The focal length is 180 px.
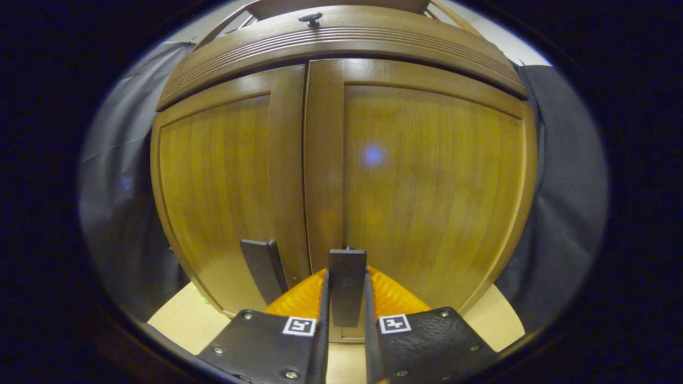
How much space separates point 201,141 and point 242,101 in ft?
0.23

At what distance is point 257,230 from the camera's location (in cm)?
16.5

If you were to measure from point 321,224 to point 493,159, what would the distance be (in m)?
0.18

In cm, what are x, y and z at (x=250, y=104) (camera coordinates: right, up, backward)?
(-8.3, 9.0, -12.6)

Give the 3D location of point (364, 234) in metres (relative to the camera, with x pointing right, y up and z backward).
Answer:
(0.022, -0.045, -0.158)

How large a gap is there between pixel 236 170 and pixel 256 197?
0.04 meters

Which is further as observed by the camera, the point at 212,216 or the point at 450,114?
the point at 212,216

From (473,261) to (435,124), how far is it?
190 mm

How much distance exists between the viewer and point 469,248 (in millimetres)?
157

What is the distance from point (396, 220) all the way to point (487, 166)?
11.1 cm

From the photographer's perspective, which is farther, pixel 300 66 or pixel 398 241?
pixel 398 241

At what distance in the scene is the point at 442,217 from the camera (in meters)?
0.15

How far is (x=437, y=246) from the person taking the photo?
158mm

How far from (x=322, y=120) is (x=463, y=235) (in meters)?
0.19

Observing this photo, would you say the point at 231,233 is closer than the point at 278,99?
No

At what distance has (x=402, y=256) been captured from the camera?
0.536 feet

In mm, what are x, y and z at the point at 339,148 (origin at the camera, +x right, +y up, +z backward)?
(-2, 38, -132)

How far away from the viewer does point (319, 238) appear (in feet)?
0.52

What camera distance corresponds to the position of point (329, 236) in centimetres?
15.7

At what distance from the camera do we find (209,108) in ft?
0.41

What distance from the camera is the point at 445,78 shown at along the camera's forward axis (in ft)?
0.34
